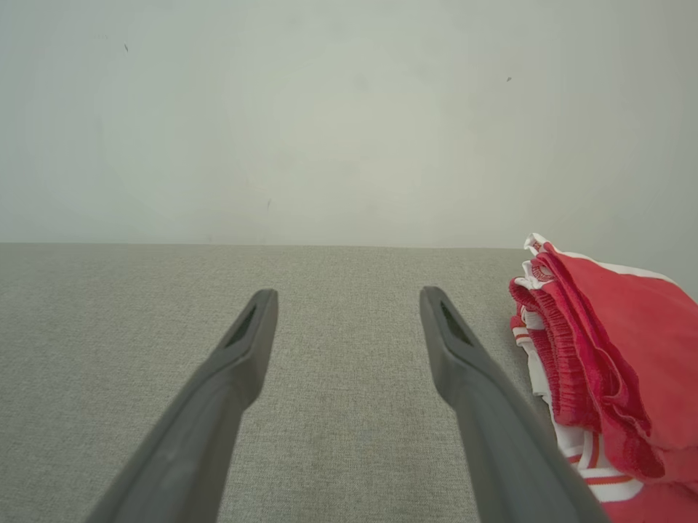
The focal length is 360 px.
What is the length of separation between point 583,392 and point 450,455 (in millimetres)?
86

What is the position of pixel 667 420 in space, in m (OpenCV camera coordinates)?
(0.158, 0.079, 0.161)

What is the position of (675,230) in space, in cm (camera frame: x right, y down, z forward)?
(60.0, -5.8, 62.3)

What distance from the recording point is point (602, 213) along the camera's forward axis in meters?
0.620

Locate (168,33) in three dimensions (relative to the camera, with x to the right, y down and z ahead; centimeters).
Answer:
(-26.5, -33.5, 54.4)

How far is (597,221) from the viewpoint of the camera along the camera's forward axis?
2.058 ft

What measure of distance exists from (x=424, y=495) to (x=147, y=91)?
2.182 ft

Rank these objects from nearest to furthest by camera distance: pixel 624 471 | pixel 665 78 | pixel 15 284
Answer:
pixel 624 471 → pixel 15 284 → pixel 665 78

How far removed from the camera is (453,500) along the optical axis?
187 mm

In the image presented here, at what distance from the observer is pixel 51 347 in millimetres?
291

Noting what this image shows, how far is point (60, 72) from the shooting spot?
57.5cm

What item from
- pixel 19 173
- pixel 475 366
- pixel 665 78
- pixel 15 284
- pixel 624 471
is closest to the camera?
pixel 475 366

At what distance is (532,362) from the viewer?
253mm

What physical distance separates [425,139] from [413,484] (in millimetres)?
519

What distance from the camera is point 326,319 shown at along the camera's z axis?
0.322 m

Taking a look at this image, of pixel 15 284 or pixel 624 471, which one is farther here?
pixel 15 284

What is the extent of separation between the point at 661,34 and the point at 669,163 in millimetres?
200

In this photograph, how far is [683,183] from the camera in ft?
1.925

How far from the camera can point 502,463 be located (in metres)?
0.059

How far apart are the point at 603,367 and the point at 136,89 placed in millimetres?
699

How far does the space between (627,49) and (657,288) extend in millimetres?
458

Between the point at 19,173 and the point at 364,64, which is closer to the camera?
the point at 364,64

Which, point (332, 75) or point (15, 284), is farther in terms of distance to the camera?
point (332, 75)
